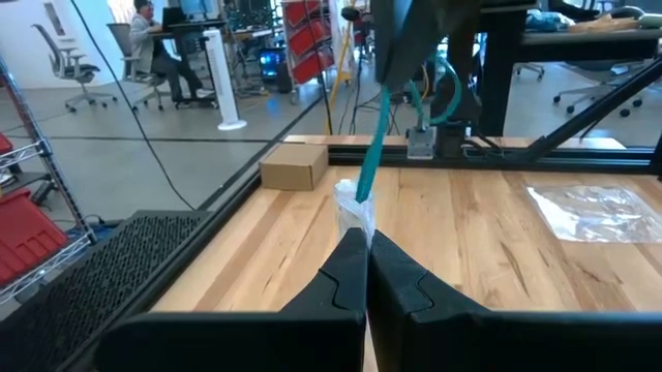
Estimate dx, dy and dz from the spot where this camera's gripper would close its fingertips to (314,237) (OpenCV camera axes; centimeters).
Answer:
(-3.8, 5.3, 38.9)

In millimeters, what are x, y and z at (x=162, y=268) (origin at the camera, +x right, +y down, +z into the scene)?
(-223, 103, 434)

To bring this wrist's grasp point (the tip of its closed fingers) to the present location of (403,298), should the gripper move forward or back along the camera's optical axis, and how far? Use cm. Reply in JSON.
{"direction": "back", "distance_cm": 4.7}

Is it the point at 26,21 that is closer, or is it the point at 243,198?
the point at 243,198

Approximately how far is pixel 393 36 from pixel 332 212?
42.3 centimetres

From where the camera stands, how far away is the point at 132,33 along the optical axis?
359.3cm

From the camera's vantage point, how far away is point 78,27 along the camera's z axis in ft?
14.671

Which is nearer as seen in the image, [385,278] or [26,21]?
[385,278]

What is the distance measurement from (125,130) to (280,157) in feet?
11.960

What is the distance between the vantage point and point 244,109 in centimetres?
403.6

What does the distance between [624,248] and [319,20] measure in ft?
11.742

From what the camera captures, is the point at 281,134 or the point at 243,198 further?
the point at 281,134

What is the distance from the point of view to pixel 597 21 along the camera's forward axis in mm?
904

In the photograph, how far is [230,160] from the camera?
2.682m

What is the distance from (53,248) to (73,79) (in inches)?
190.60

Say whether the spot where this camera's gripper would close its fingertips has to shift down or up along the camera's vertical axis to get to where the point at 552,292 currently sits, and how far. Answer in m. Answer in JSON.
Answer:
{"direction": "down", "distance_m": 0.098}

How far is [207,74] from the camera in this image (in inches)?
154.27

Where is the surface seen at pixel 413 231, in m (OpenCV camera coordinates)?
(0.117, 0.063, 0.494)

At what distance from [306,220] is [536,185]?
401 millimetres

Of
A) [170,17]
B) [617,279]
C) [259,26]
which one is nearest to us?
[617,279]

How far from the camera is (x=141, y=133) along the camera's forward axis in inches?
138.36

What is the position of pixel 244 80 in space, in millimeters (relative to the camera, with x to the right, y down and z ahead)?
(-1124, -1376, 4222)

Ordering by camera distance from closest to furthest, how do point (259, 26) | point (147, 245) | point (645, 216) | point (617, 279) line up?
point (617, 279), point (645, 216), point (147, 245), point (259, 26)

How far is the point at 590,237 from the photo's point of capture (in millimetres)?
451

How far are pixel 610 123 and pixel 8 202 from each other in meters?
3.766

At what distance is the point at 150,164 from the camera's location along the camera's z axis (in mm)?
2766

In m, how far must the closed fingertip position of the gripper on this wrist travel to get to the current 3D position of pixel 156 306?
0.386
